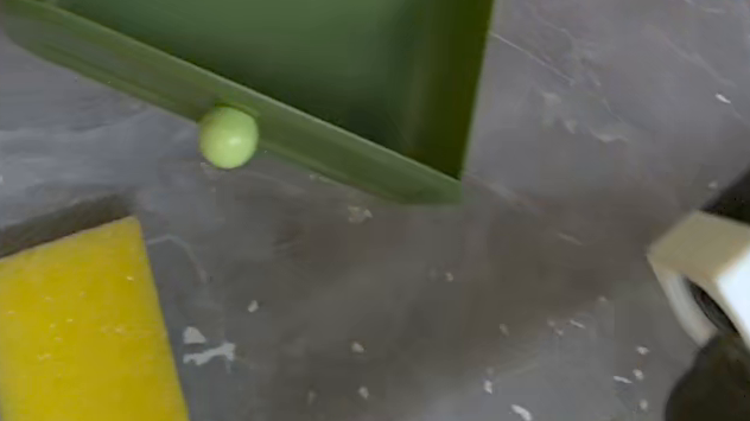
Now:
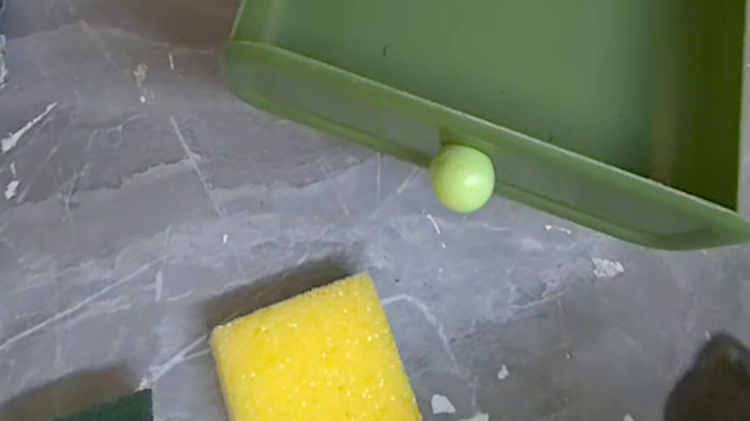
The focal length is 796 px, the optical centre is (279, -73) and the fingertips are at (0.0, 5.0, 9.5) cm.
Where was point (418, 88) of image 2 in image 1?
[194, 54]
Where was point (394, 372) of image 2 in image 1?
[149, 309]
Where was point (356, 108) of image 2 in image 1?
[134, 67]
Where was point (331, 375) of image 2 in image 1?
[88, 312]
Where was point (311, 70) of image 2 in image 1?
[90, 31]
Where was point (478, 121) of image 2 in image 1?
[246, 89]
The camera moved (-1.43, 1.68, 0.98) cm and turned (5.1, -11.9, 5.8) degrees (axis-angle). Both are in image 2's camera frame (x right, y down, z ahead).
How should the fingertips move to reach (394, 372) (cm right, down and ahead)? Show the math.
Match in image 1: (149, 309)
Lens distortion: small, but non-square pixels can throw off triangulation
Depth ≈ 31.3 cm
Right of the camera ≈ 4.5 cm
Down from the camera ≈ 16.4 cm
From the fingertips = (right, down, depth) - fingertips = (4.5, 16.4, 31.3) - (0.0, 5.0, 9.5) = (4.5, 11.4, 21.8) cm
Between the fingers? no
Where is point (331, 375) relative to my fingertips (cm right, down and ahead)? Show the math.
Match in image 1: (88, 312)
Lens distortion: small, but non-square pixels can throw off triangulation
Depth ≈ 30.9 cm
Right of the camera ≈ 2.0 cm
Down from the camera ≈ 16.3 cm
From the fingertips = (right, down, depth) - fingertips = (2.0, 16.3, 30.9) - (0.0, 5.0, 9.5) = (2.0, 11.3, 21.4) cm
Between the fingers? no
